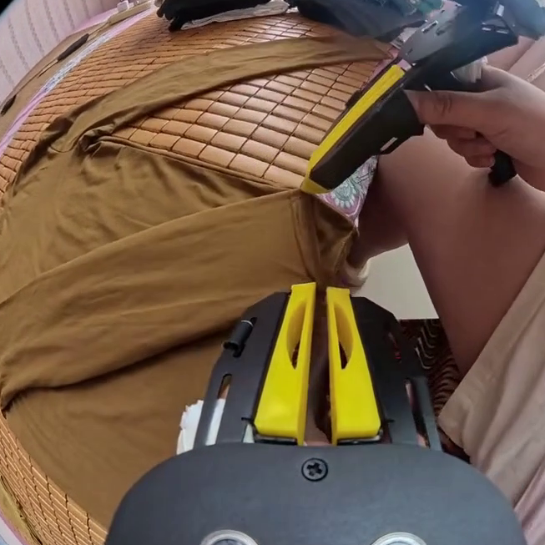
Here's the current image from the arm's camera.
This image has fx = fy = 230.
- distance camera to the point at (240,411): 6.3 cm
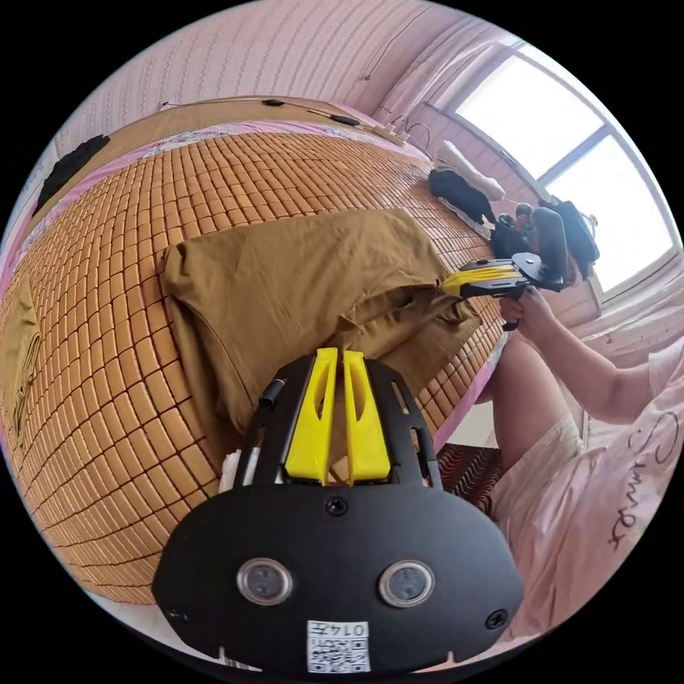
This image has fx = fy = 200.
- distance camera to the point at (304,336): 22.1 cm
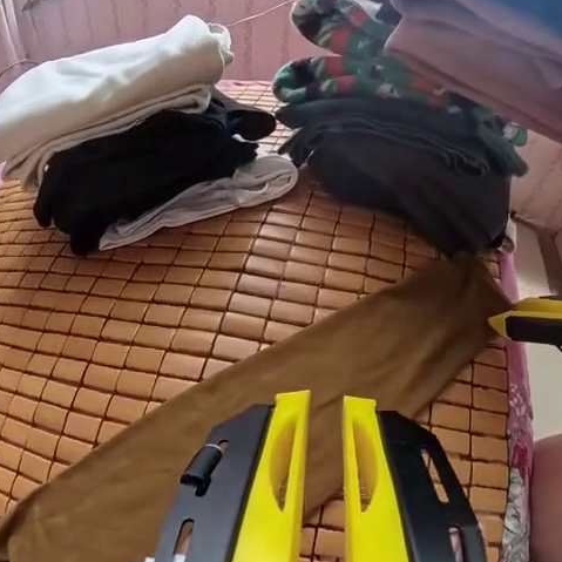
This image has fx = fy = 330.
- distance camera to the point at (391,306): 26.1 cm
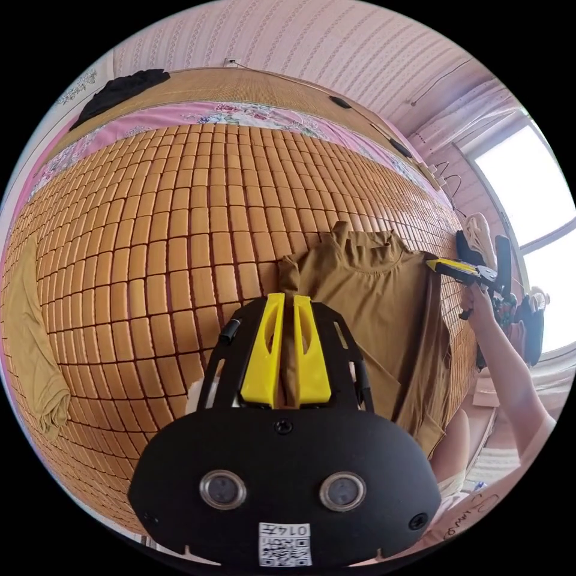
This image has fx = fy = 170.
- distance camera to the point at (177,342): 13.6 cm
